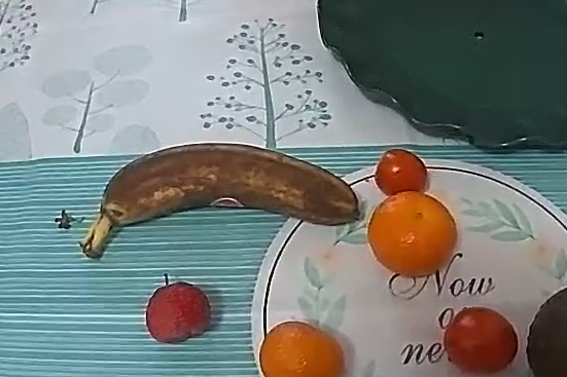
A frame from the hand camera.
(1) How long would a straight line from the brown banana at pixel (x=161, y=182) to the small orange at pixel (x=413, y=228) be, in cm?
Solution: 14 cm
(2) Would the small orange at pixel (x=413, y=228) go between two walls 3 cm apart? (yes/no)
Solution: no
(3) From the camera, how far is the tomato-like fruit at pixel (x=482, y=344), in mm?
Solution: 295 mm
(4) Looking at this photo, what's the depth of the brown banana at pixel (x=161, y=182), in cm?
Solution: 35 cm
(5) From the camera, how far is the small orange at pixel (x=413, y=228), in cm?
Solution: 32 cm
